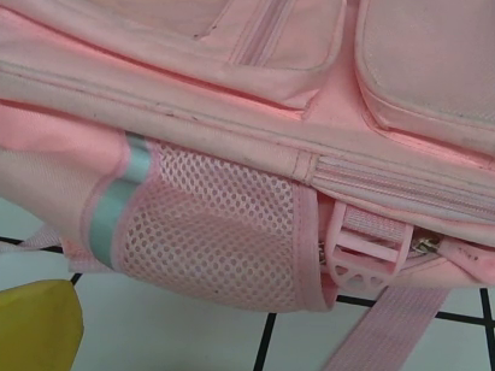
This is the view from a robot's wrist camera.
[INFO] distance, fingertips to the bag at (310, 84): 118 millimeters.
